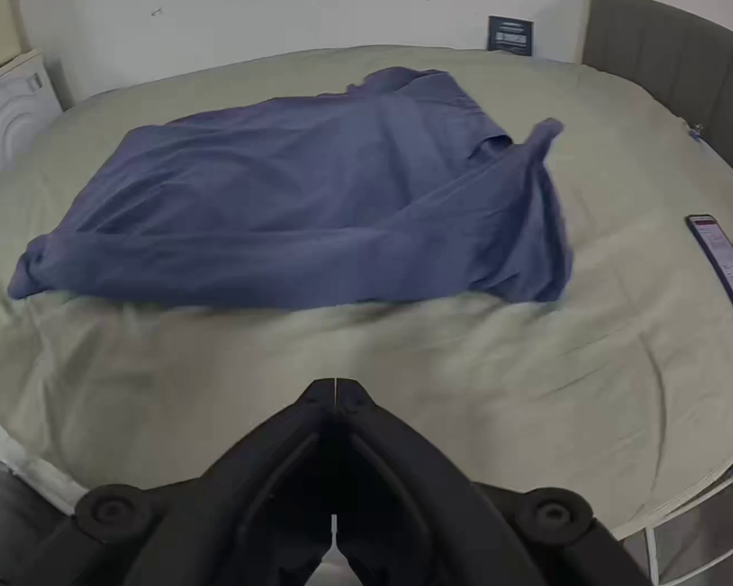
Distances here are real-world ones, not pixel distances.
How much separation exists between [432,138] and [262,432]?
1.187 feet

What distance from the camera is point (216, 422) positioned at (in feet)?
0.613

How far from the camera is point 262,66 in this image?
0.714 meters

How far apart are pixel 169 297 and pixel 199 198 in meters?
0.130

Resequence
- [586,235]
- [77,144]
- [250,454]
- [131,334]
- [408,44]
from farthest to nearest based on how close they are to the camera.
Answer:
[408,44] > [77,144] > [586,235] > [131,334] > [250,454]

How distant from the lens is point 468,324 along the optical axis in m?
0.230

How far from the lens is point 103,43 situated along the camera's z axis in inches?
27.75

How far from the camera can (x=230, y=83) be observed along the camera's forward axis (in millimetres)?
624

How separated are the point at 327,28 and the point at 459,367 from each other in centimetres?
111.4

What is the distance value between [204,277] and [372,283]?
0.138 metres

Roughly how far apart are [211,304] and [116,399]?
11.2cm

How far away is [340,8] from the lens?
75.1cm

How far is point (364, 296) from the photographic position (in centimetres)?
23.8

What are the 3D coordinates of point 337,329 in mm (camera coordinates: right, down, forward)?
(-20, 26, 230)

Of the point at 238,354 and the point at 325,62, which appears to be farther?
the point at 325,62

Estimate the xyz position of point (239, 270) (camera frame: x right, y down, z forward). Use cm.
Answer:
(-9.8, -1.6, 23.6)

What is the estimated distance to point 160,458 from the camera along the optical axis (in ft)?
0.549

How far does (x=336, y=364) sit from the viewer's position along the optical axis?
215 millimetres

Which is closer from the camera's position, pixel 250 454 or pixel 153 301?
pixel 250 454

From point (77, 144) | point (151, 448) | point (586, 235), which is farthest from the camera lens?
point (77, 144)

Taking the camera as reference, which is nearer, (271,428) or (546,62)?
(271,428)

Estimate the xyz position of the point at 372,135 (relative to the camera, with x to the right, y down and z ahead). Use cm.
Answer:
(0.9, -19.4, 36.3)

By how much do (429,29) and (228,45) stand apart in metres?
0.720
